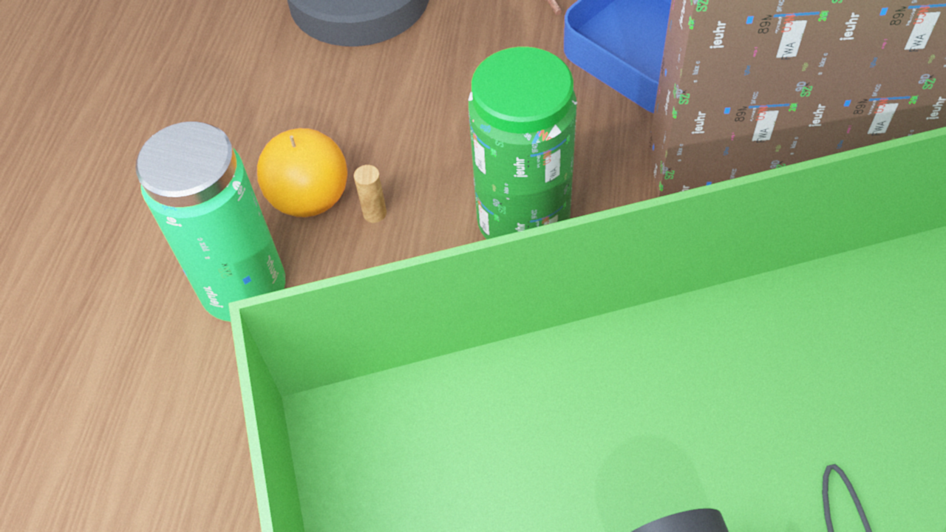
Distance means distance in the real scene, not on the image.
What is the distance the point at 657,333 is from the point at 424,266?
189 millimetres

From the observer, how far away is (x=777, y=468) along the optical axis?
616 mm

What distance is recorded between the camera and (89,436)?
65.4cm

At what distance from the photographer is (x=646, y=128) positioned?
77.9 centimetres

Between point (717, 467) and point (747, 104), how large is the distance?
0.241 m

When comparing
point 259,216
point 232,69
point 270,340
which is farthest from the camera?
point 232,69

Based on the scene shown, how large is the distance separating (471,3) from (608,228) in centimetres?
35.5

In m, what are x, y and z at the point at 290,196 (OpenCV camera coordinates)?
(-0.132, -0.050, 0.705)

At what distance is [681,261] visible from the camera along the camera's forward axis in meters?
0.652

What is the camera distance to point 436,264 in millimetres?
579

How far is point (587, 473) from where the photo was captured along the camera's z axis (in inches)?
24.41

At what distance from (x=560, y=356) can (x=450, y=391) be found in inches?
3.12

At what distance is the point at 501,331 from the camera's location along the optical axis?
2.184ft

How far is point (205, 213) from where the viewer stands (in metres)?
0.587

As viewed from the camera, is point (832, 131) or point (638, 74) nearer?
point (832, 131)

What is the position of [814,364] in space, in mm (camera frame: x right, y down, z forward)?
(230, 66, 654)

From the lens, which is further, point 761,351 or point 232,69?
point 232,69
